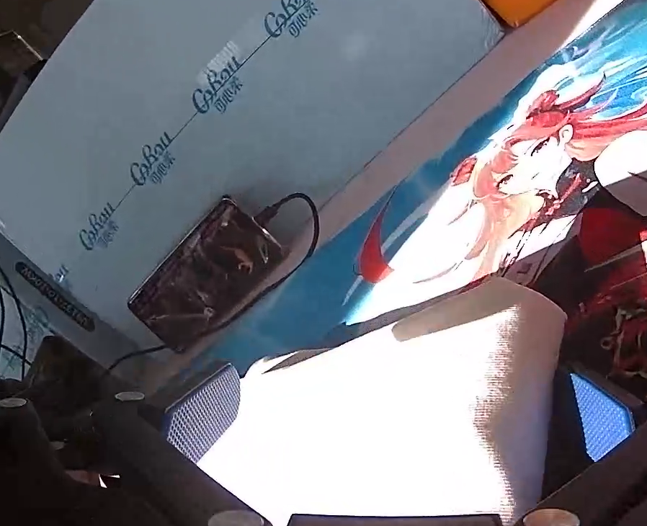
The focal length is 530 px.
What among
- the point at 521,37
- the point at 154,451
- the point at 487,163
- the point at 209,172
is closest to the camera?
the point at 154,451

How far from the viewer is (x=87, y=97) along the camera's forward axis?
0.418m

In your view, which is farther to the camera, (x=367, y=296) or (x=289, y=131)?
(x=289, y=131)

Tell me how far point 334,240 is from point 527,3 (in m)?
0.261

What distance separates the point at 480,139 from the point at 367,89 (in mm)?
150

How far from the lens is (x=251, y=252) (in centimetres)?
45.6

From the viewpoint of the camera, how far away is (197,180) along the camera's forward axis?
0.452 meters

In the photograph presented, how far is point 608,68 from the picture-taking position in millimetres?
246

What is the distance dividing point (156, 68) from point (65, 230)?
0.175 m

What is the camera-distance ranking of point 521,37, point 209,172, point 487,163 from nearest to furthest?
1. point 487,163
2. point 521,37
3. point 209,172

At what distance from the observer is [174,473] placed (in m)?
0.072

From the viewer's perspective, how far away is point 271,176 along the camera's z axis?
0.454m

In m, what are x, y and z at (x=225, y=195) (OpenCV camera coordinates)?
(-0.083, -0.056, 0.443)

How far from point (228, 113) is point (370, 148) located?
0.125 metres

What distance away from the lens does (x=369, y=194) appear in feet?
1.313

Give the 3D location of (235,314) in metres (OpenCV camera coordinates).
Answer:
(-0.076, 0.044, 0.456)

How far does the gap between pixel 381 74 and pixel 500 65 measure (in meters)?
0.100

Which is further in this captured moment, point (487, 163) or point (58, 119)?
point (58, 119)

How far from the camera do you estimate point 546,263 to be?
19.0 centimetres

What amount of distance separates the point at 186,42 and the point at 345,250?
0.220 m

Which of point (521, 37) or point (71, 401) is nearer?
point (521, 37)

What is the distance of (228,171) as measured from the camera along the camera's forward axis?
0.451 metres

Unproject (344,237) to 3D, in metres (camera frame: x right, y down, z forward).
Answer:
(0.015, -0.018, 0.379)
